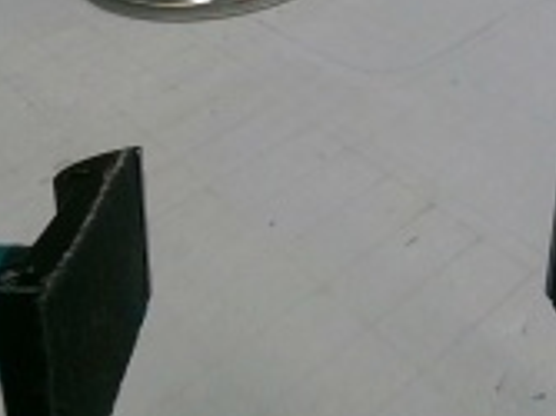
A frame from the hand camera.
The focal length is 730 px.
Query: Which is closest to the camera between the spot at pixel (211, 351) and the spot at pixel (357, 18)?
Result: The spot at pixel (211, 351), I think.
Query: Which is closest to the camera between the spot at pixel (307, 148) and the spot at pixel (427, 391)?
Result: The spot at pixel (427, 391), I think.
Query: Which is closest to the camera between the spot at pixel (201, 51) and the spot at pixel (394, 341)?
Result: The spot at pixel (394, 341), I think.
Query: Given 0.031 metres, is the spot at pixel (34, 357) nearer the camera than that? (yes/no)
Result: no
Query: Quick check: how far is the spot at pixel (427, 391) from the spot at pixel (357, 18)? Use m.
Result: approx 0.185 metres
